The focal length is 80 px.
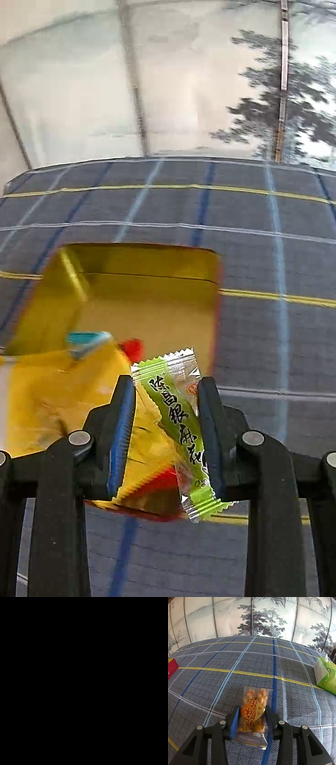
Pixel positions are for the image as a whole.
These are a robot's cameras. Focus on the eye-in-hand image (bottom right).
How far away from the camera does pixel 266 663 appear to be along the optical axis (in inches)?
8.53

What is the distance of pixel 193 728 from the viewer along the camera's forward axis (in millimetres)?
92

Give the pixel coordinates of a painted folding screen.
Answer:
(254,616)

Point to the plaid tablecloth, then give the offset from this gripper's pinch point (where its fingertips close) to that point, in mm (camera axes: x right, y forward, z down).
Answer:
[292,669], offset (112, 76, -79)

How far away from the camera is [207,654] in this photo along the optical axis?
0.27 meters

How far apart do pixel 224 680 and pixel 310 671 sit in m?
0.25

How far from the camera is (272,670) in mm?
197

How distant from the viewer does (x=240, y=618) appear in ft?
2.25

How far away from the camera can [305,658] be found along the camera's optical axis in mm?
261

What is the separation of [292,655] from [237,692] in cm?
25.0

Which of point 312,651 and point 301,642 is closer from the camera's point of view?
point 312,651

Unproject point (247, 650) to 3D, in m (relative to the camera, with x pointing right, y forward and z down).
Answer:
(-0.017, 0.273, -0.109)

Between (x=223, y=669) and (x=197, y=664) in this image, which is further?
(x=197, y=664)

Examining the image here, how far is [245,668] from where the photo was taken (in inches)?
7.90

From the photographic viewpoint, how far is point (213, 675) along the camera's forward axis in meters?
0.18

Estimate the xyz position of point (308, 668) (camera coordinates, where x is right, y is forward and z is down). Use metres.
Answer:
(0.183, 0.211, -0.043)

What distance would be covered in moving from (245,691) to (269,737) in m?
0.08

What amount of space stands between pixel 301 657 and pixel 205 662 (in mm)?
357

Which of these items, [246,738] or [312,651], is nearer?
[246,738]
